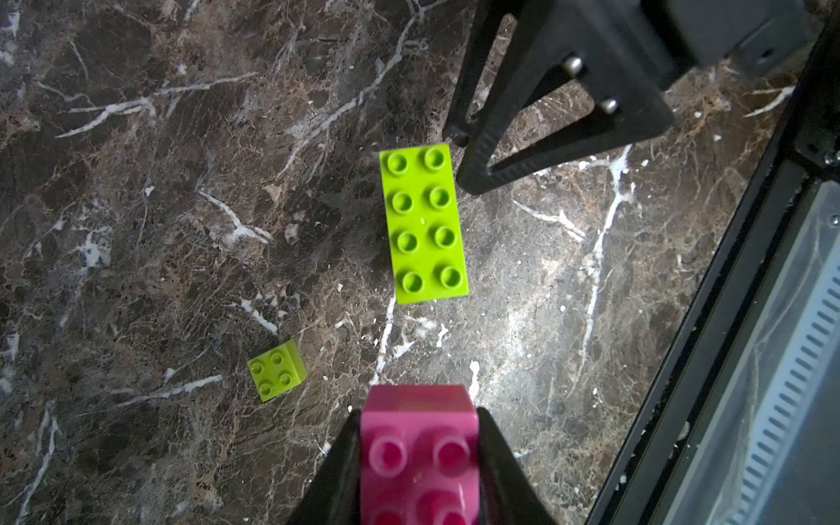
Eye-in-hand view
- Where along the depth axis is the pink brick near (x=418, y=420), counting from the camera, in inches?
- 3.1 inches.
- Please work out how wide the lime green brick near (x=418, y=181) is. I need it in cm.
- 3.1 centimetres.
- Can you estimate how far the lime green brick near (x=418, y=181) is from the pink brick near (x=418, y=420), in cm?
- 8.6 centimetres.
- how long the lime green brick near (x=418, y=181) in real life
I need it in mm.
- 62 millimetres.
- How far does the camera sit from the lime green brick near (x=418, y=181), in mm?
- 127 millimetres.
